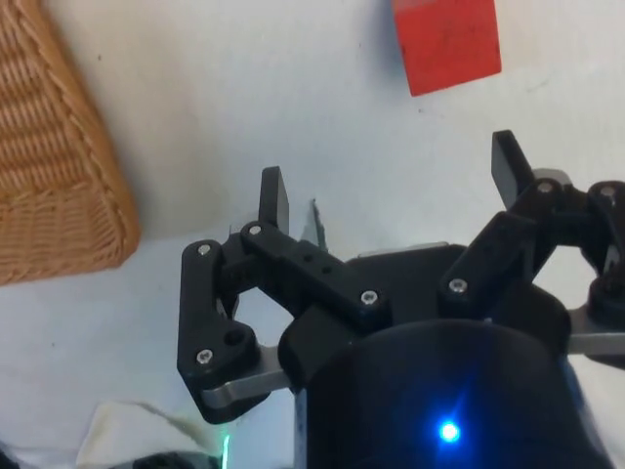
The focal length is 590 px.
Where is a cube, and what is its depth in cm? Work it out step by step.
Location: (448, 41)
Opposite edges: (400, 48), (498, 35)
Size in pixels = √((498 − 400)² + (48 − 35)²) = 99 px
Physical size ≈ 5.0 cm
Distance from the camera = focal length × physical size ÷ size in pixels = 590 × 5.0 ÷ 99 = 29.8 cm
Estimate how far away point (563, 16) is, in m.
0.350
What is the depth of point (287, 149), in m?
0.410
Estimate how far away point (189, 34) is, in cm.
36.0
